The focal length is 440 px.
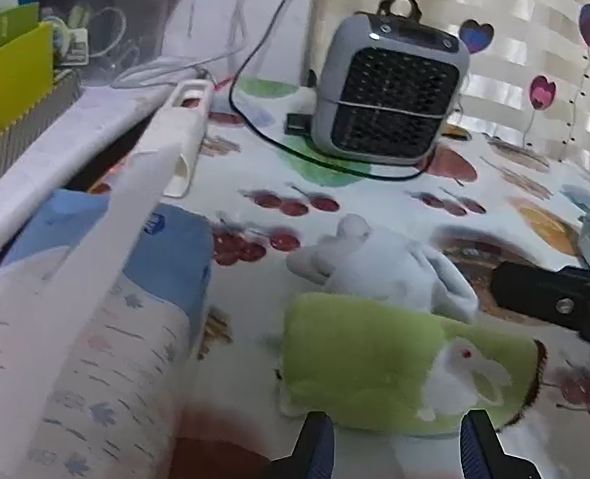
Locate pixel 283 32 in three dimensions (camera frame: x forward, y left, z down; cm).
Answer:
(56.9, 3.0, -29.4)

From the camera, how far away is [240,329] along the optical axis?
22.1 cm

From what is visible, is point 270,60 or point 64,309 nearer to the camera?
point 64,309

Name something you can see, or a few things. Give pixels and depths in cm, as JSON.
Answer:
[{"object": "white plush", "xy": [387, 262], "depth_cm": 20.7}, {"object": "rolled green towel", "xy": [395, 360], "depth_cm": 16.3}, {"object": "diaper pack", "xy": [64, 339], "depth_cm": 11.3}]

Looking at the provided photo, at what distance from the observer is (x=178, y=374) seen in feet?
0.499

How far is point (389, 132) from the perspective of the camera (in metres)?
0.361

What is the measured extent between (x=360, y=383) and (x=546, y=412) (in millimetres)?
119

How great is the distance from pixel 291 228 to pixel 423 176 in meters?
0.161

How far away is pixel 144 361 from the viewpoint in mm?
132

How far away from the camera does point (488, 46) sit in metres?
0.479

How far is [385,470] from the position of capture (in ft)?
0.542

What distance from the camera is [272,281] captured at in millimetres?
252

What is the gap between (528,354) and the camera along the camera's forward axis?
15.8 cm

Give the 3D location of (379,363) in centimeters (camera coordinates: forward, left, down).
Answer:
(16.4, -3.3, 4.9)

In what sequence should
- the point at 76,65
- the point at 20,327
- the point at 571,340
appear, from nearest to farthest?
the point at 20,327 < the point at 571,340 < the point at 76,65

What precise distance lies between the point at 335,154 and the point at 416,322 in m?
0.241

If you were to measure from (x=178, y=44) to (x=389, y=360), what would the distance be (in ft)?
2.049

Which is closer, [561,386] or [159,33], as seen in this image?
[561,386]
